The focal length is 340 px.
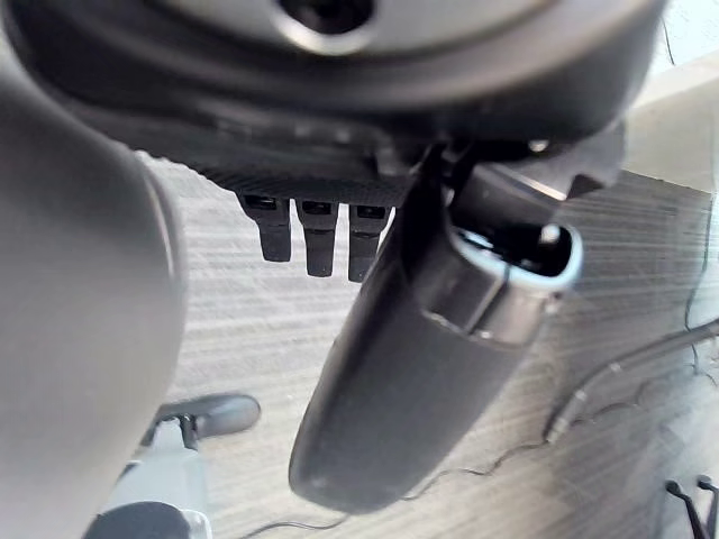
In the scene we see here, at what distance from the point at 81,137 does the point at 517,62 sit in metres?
0.149

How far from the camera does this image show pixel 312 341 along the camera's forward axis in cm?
66.6

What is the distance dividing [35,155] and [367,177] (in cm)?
11.6

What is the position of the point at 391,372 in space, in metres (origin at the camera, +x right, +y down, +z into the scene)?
(0.003, 0.016, 0.062)

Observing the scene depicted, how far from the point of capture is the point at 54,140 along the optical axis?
112 millimetres

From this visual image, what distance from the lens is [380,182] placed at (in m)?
0.066

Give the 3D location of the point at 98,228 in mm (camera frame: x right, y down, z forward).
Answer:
(-104, -20, 129)

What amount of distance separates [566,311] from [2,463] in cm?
122.6

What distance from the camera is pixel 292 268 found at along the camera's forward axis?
64.3cm

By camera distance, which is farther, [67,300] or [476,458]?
[476,458]

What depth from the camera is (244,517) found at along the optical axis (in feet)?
2.017

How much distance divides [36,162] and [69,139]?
0.015 metres

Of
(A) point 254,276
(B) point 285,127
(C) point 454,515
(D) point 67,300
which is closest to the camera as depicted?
(B) point 285,127

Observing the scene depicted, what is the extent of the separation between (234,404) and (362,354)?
23.82 inches

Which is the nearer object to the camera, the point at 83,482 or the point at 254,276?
the point at 83,482

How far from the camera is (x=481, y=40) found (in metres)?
0.041

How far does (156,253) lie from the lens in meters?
0.159

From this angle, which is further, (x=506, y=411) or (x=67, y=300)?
(x=506, y=411)

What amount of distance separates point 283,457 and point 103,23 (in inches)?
28.35

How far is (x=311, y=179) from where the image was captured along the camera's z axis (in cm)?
7.6

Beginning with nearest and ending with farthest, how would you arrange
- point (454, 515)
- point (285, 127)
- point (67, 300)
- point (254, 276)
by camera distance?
point (285, 127), point (67, 300), point (254, 276), point (454, 515)

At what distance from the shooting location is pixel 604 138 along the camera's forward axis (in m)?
0.055

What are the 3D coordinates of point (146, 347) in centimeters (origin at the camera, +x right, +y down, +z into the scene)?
(-10.5, 3.0, 15.9)
